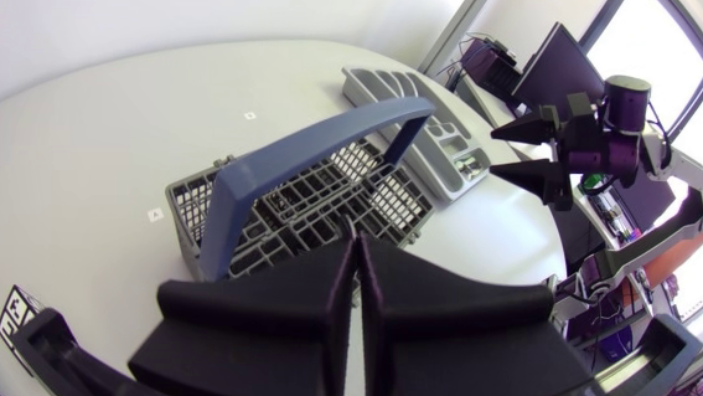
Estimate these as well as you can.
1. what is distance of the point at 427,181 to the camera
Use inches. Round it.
20in.
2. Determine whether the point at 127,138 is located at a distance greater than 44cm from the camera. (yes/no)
No.
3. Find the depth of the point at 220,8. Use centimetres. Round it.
46cm.
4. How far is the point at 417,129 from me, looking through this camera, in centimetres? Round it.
26cm.
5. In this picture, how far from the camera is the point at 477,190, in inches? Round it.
24in.
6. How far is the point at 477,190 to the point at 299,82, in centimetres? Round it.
46cm.
